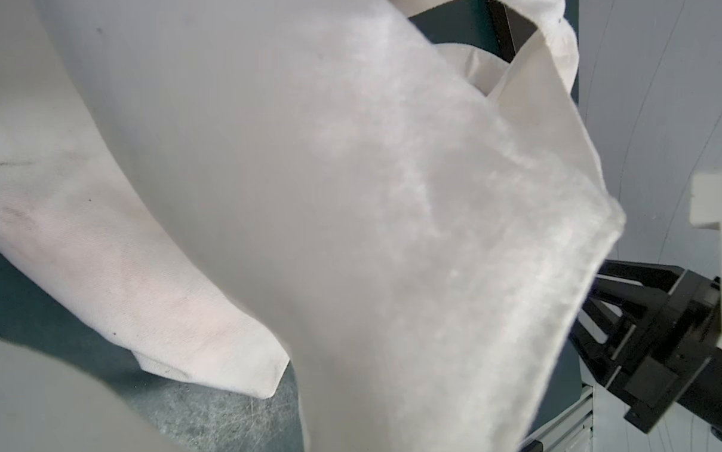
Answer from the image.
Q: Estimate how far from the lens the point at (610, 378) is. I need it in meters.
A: Approx. 0.258 m
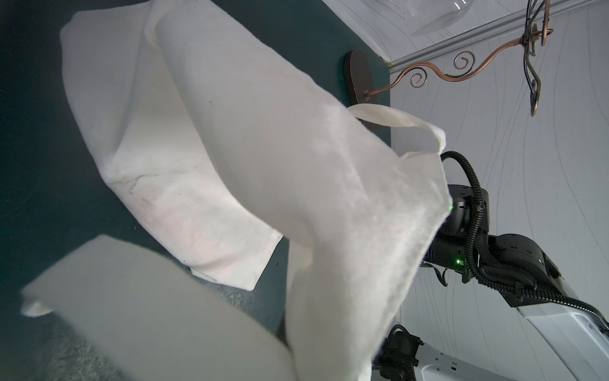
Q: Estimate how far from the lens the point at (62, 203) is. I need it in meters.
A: Approx. 0.186 m
